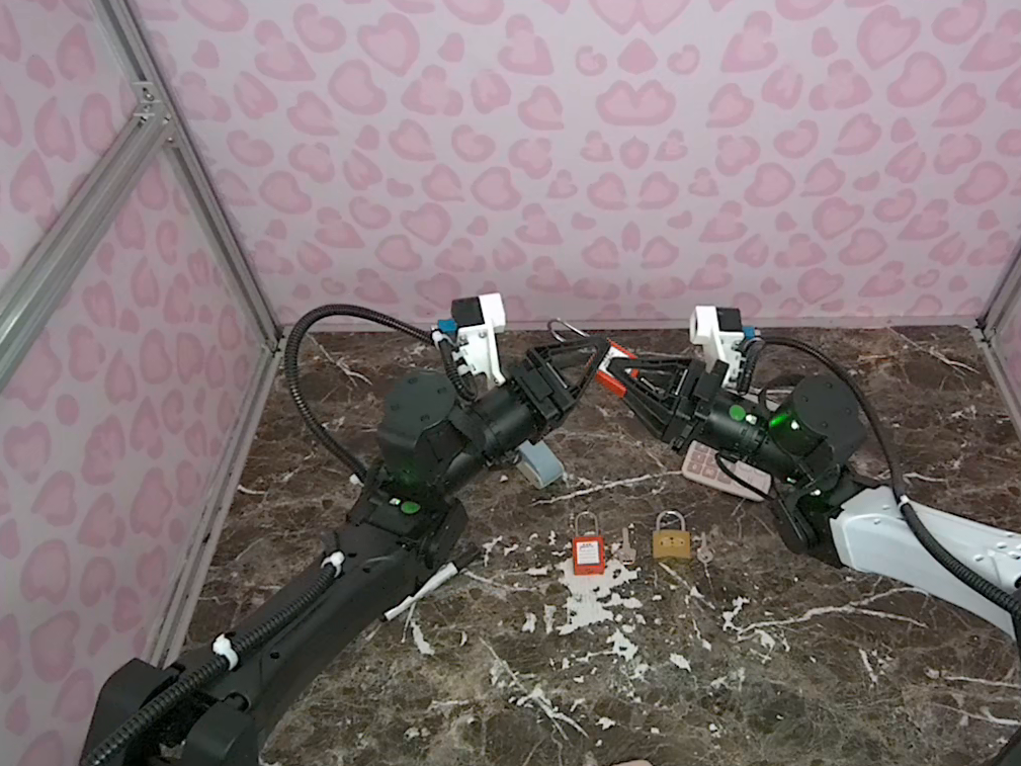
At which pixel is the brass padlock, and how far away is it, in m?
(678, 544), 0.967 m
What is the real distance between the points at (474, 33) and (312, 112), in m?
0.24
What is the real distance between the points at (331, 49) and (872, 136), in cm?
70.7
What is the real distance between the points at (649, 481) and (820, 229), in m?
0.46
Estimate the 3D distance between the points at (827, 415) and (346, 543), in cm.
39.6
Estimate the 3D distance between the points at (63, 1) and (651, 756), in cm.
102.1
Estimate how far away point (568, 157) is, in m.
1.04
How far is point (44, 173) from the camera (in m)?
0.79
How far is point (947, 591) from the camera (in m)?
0.57
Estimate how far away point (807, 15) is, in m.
0.90
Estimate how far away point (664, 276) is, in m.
1.20
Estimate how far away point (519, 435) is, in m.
0.68
